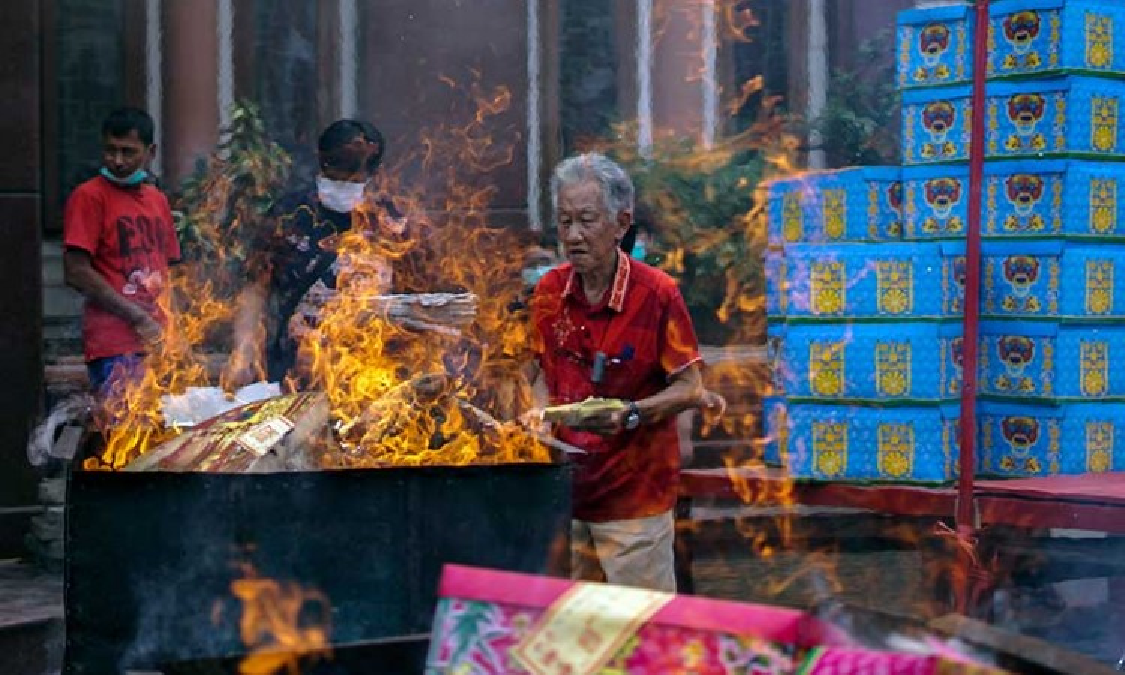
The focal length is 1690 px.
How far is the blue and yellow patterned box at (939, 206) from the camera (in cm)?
621.1
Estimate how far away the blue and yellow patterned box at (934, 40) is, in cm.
623.8
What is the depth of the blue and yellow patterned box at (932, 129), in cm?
624.2
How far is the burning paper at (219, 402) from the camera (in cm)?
524.6
